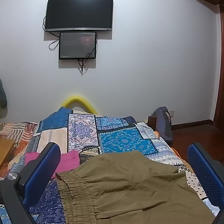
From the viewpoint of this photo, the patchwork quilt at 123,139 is 0.78m away.
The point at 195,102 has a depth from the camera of 2.07m.
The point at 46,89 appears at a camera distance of 1.60m.
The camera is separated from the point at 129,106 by 1.86m.
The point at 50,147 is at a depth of 0.11m.
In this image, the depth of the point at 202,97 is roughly 2.07m.
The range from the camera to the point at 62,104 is 1.69m.
